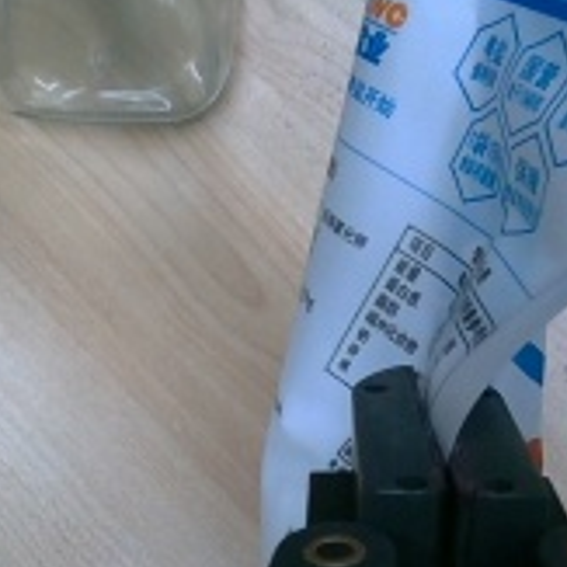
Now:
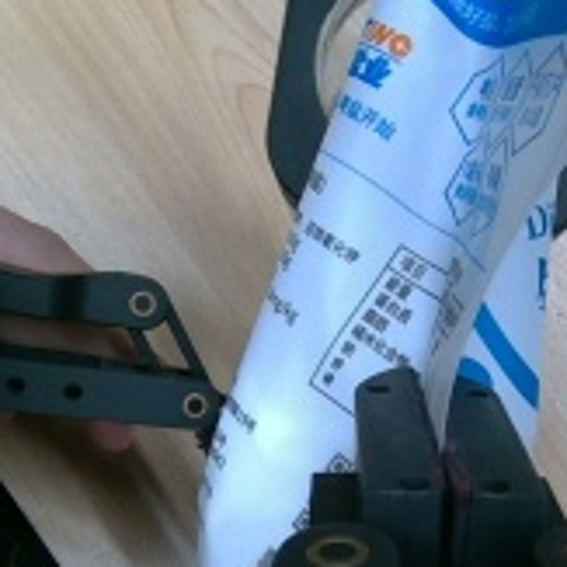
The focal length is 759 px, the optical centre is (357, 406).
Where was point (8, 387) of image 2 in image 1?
moved
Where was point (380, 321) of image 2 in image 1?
moved
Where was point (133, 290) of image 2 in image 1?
moved
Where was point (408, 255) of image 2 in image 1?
moved
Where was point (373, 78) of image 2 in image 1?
moved
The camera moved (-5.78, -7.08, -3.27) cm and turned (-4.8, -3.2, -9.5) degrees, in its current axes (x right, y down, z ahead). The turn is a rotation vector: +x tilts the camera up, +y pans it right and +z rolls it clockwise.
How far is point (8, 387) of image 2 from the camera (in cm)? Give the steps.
Same point in image 1: it moved, so can't triangulate
Depth ≈ 14.0 cm
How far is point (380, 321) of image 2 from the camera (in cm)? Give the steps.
Same point in image 1: it moved, so can't triangulate
Depth ≈ 12.6 cm
